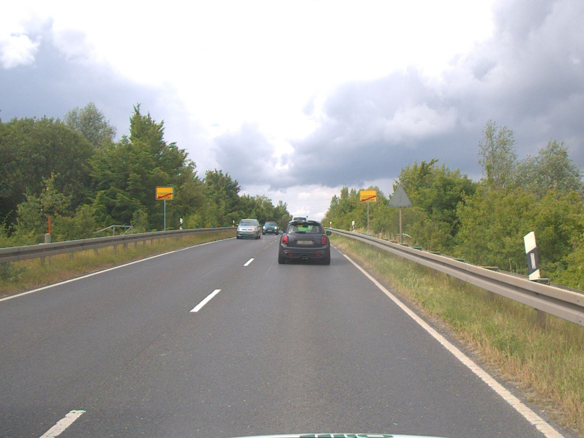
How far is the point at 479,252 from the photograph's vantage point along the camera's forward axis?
1689 cm

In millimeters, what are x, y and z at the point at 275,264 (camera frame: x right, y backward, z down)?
(-544, -19165, 1411)

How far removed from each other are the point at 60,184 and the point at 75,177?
3.69ft

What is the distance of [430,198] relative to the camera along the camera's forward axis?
114 ft

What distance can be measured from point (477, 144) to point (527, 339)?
3065cm

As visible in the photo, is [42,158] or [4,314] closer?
[4,314]

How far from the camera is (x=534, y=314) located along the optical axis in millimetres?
7621

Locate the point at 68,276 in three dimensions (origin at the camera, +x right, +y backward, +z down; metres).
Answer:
(-5.38, -14.46, 1.33)

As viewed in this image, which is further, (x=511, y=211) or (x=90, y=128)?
(x=90, y=128)

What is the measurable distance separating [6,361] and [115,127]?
5077cm

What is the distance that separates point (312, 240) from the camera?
62.2 feet

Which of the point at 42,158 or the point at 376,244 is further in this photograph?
the point at 42,158

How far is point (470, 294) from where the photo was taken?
1028 centimetres

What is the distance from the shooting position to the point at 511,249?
1305 centimetres

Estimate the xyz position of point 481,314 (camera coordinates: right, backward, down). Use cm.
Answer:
(275, -843, 132)

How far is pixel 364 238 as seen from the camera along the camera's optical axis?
84.3 ft

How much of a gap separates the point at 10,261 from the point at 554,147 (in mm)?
27669

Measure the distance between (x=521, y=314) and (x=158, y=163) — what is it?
34.6 meters

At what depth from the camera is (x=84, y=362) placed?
20.9 feet

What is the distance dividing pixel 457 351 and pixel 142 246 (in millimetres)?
19833

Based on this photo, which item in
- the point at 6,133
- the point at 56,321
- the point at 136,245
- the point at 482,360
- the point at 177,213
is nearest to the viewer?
the point at 482,360

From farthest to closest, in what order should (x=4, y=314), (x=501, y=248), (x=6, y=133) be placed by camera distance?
(x=6, y=133) > (x=501, y=248) > (x=4, y=314)

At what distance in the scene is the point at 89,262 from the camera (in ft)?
55.2
